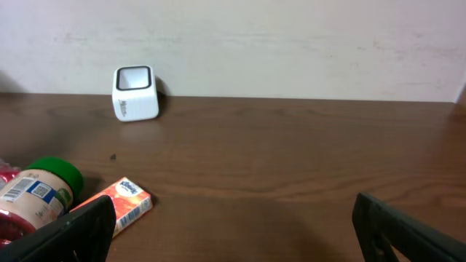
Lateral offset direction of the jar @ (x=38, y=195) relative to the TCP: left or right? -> left
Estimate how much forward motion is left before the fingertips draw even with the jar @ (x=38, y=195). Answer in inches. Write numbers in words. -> five inches
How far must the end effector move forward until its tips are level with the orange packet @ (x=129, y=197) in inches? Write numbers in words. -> six inches
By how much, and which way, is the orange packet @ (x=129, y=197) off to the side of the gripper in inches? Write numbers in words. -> five inches left
